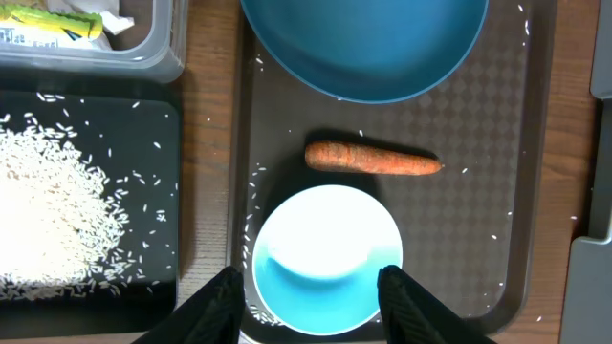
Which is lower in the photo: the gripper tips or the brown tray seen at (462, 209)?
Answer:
the gripper tips
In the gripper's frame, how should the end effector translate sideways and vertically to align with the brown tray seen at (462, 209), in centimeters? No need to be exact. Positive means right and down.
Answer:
[+15, +10]
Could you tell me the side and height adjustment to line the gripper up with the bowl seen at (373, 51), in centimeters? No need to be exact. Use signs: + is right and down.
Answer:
[+6, -5]
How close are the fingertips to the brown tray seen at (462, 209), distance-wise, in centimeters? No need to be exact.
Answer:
26
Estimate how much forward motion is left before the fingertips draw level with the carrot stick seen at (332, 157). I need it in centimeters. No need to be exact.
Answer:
17
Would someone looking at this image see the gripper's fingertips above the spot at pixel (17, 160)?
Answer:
no
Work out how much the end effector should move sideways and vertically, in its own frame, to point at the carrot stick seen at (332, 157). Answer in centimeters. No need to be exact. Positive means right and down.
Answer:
[+2, +3]
